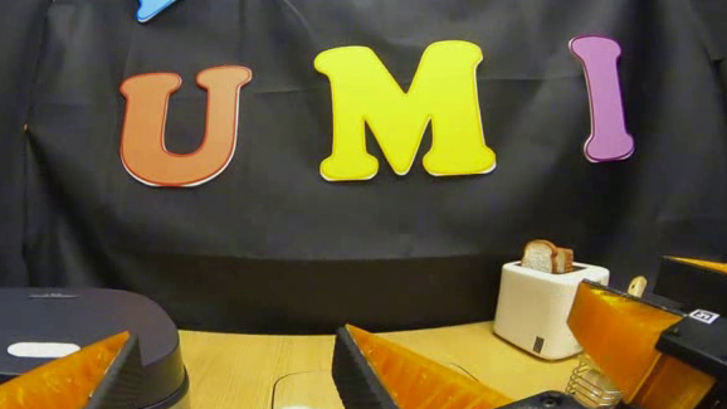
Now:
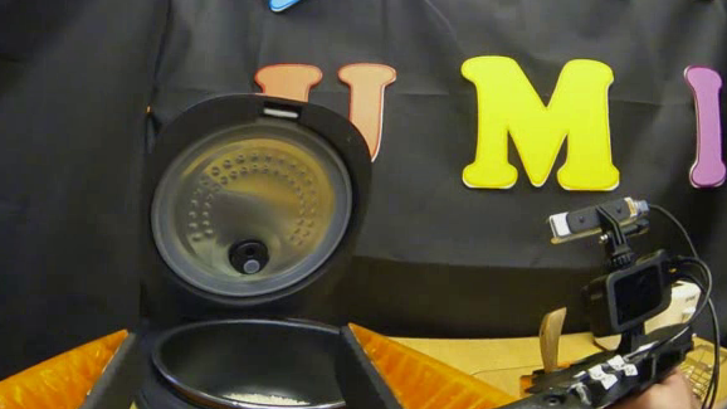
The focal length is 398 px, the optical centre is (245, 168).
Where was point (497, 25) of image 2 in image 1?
[354, 15]
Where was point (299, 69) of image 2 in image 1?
[160, 77]
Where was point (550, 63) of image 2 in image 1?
[409, 48]
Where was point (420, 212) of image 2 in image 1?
[279, 208]
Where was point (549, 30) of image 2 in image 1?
[411, 15]
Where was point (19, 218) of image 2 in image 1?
out of view
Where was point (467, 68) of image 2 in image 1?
[320, 61]
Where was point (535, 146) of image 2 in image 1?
[395, 134]
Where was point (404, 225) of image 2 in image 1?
[264, 223]
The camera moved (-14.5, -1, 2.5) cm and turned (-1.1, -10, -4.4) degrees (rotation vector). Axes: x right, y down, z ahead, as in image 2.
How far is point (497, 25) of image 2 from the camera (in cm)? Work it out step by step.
In image 1: (354, 15)
Lens distortion: too large to triangulate
Depth by eye ~ 63.6 cm
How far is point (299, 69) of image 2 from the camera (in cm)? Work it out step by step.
In image 1: (160, 77)
Lens distortion: too large to triangulate
Depth by eye ~ 87.4 cm
